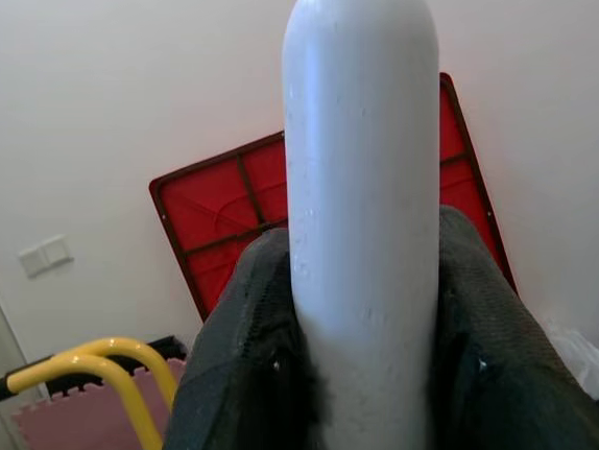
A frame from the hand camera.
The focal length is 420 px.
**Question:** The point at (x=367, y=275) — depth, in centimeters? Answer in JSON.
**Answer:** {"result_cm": 6.1}

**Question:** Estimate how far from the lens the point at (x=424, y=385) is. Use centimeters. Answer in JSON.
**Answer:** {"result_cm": 6.6}

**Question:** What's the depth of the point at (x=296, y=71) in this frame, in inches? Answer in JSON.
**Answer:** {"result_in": 2.5}

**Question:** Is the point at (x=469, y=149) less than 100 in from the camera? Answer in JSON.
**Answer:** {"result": true}

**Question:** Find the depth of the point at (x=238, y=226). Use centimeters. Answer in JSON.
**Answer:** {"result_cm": 113.1}

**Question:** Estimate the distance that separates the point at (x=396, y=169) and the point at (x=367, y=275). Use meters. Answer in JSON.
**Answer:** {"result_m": 0.016}

